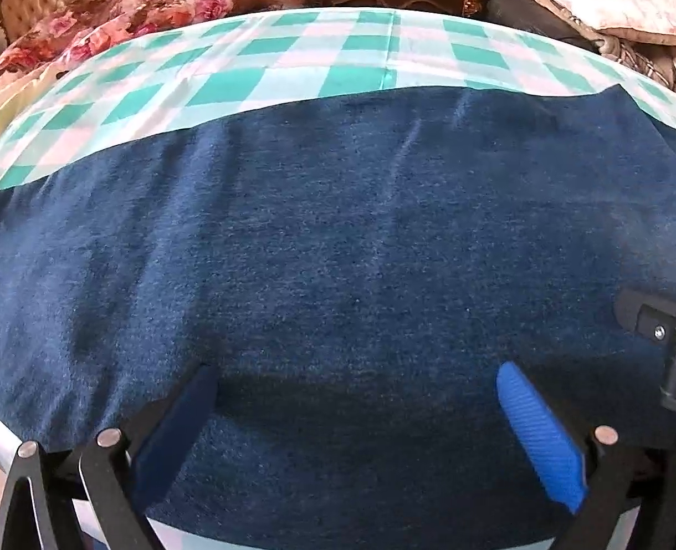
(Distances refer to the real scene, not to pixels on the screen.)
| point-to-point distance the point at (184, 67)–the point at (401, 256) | 32.9 cm |
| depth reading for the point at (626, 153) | 16.1 cm |
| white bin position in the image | White bin not visible |
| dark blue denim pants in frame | Yes |
